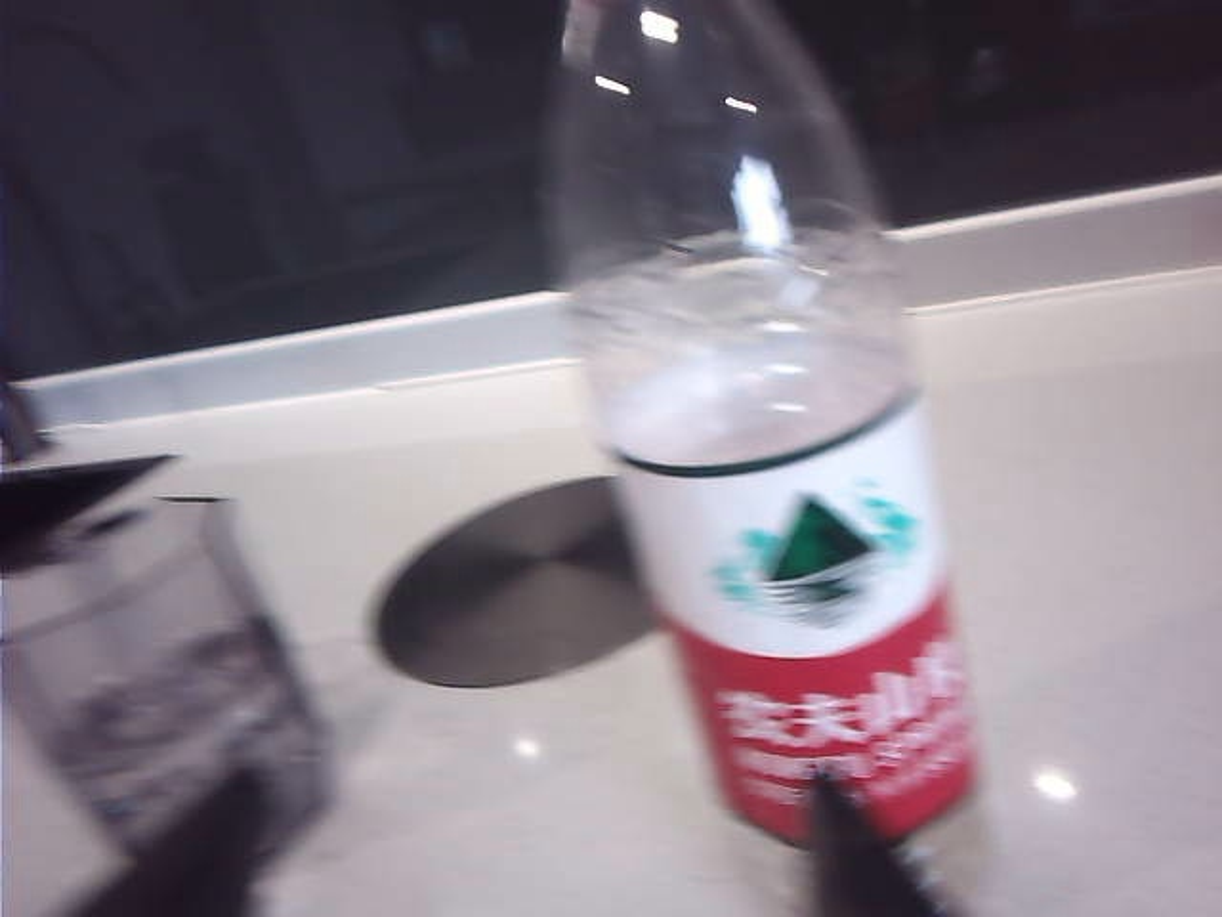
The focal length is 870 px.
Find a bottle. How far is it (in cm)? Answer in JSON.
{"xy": [722, 253], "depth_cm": 14.8}
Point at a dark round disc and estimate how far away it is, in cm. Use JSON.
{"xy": [524, 593], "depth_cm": 37.6}
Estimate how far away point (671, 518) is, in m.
0.164
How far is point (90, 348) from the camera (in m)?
0.812
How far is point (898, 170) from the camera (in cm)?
58.3
